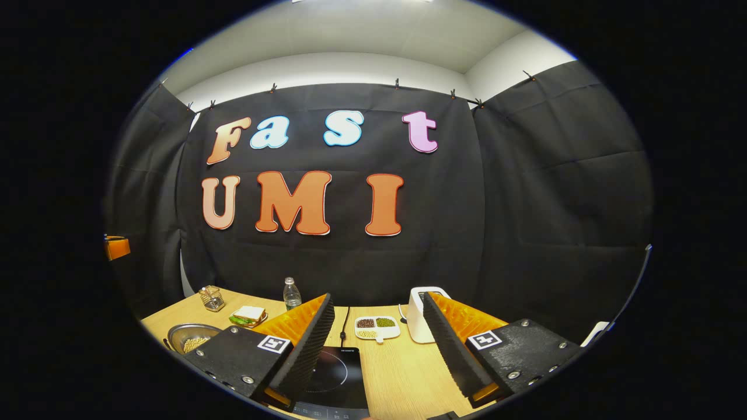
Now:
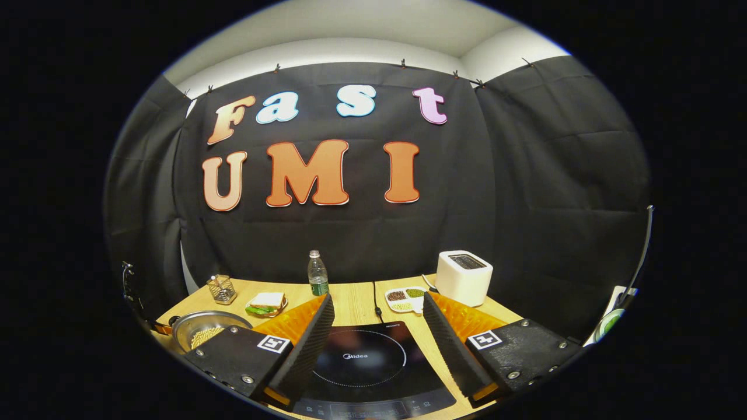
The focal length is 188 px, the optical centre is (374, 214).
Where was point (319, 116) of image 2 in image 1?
[307, 144]
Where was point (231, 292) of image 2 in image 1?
[220, 301]
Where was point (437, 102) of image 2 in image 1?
[429, 128]
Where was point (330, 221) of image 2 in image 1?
[312, 249]
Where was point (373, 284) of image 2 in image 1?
[348, 310]
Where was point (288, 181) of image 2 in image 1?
[274, 209]
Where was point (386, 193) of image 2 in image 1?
[366, 226]
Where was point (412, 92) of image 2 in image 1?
[402, 117]
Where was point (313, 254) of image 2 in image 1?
[288, 281]
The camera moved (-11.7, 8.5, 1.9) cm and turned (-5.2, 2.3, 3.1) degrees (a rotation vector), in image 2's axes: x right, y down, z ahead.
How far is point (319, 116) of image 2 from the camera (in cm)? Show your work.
Same point in image 1: (307, 144)
Lens distortion: too large to triangulate
Depth by eye ≈ 71.3 cm
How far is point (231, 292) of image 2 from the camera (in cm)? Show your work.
Same point in image 1: (220, 301)
Lens distortion: too large to triangulate
Depth by eye ≈ 53.0 cm
